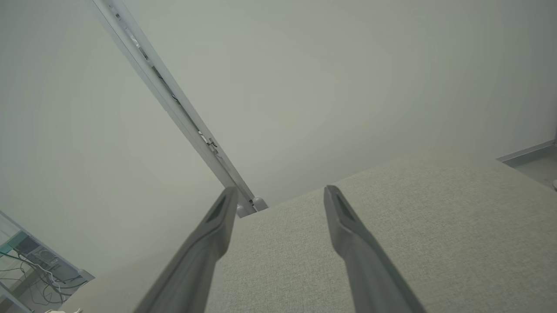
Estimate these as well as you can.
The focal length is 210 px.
**For this image, determine the depth of point 249,257.
A: 0.172 m B: 0.244 m C: 0.345 m**
C

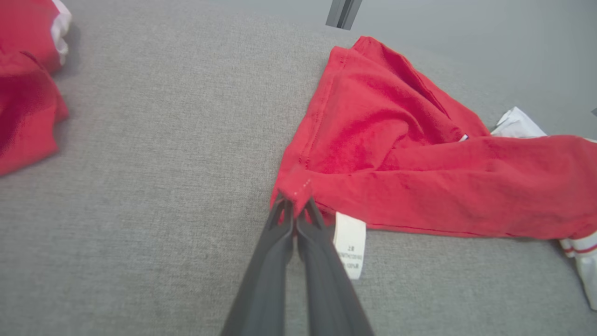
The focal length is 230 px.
**For this image, determine the depth of point 208,222.
A: 0.128 m B: 0.261 m**
A

